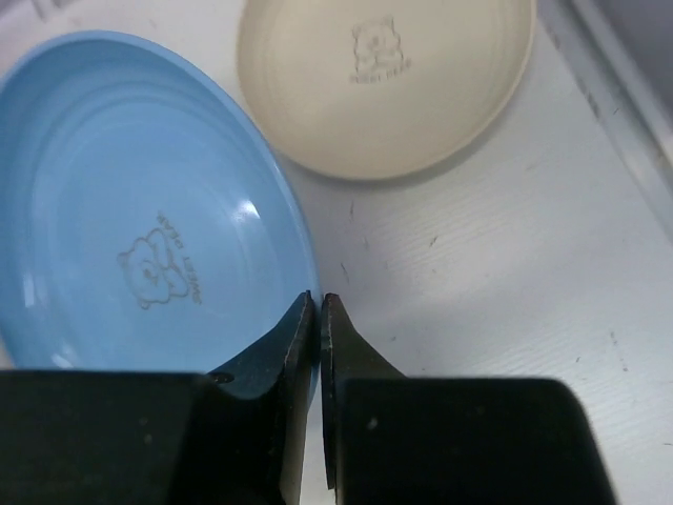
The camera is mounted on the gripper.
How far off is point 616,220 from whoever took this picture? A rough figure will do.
About 25 cm.

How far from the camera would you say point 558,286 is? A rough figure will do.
About 25 cm.

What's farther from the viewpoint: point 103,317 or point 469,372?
Point 469,372.

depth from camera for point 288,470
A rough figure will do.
About 7 cm.

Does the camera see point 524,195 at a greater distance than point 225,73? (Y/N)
N.

